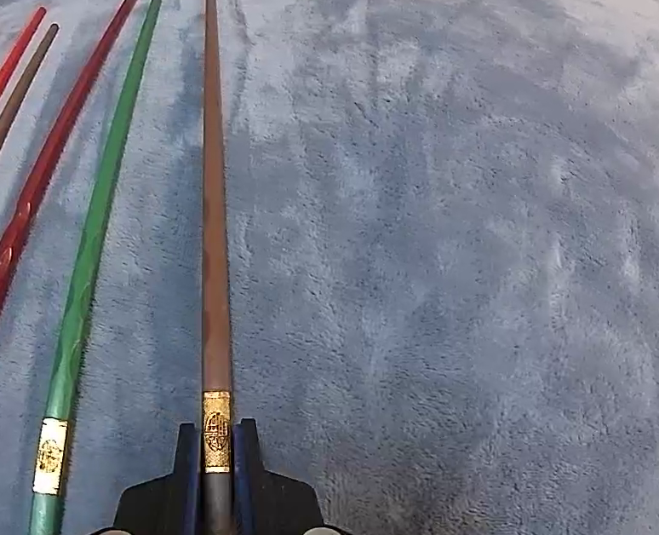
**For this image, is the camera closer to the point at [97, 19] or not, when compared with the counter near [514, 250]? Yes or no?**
No.

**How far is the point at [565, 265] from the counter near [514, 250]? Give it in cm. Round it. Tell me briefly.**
About 2 cm, straight-line.

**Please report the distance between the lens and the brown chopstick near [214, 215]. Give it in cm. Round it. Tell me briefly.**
I'd say 15 cm.

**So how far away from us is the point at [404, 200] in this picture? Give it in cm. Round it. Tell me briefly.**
Close to 16 cm.

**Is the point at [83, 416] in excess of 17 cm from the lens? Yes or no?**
No.

